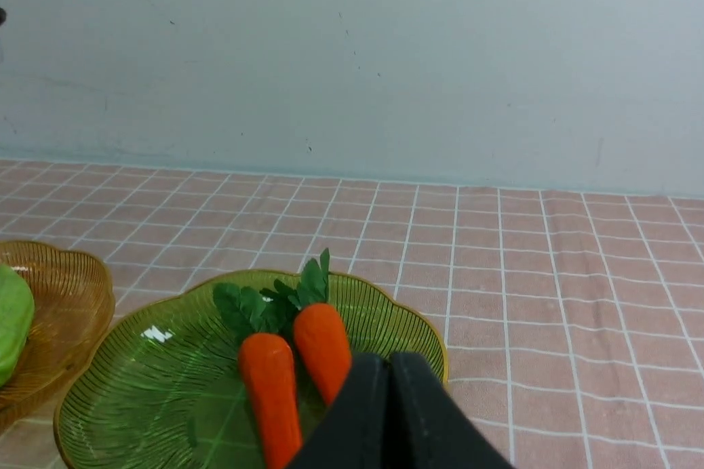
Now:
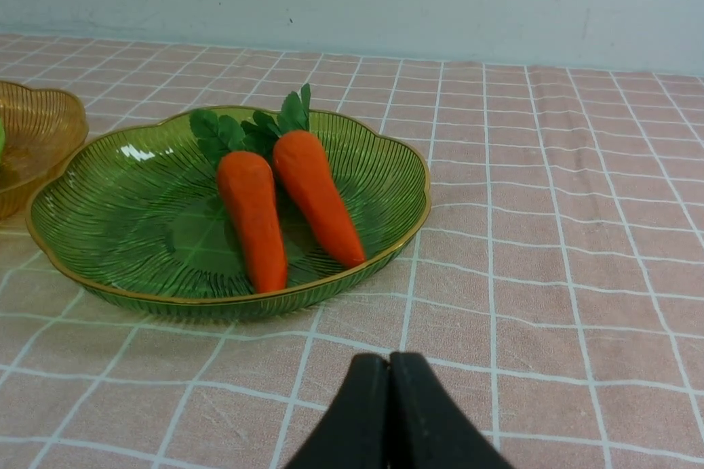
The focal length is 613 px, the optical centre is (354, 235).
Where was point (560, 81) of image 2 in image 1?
[575, 212]
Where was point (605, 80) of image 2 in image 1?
[621, 210]
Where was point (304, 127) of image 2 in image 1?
[324, 295]
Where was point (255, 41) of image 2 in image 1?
[275, 165]
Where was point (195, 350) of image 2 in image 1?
out of view
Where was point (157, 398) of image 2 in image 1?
out of view
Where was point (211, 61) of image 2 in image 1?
[233, 191]
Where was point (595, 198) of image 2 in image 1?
[615, 367]
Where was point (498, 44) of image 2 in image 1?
[512, 168]
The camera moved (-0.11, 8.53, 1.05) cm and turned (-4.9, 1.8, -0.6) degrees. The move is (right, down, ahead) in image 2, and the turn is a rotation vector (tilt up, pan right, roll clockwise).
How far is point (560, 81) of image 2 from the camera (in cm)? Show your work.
Same point in image 1: (575, 212)
Lens distortion: small
Corrected for the turn = (575, 212) rotated by (4.9, -1.8, 0.6) degrees = (555, 162)
Disparity in y = 162 − 81 = 81 px
Pixels from centre = 162 − 235 = -73 px
Depth = (focal length × move down − pixels from centre × move ahead) / disparity = (613 × 8.53 − (-73) × 1.05) / 81 = (5228.89 − (-76.65)) / 81 = 5305.54 / 81 = 65.5 cm
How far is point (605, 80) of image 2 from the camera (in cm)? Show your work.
Same point in image 1: (621, 210)
Lens distortion: small
Corrected for the turn = (621, 210) rotated by (4.9, -1.8, 0.6) degrees = (601, 161)
Disparity in y = 161 − 80 = 81 px
Pixels from centre = 161 − 235 = -74 px
Depth = (focal length × move down − pixels from centre × move ahead) / disparity = (613 × 8.53 − (-74) × 1.05) / 81 = (5228.89 − (-77.7)) / 81 = 5306.59 / 81 = 65.5 cm
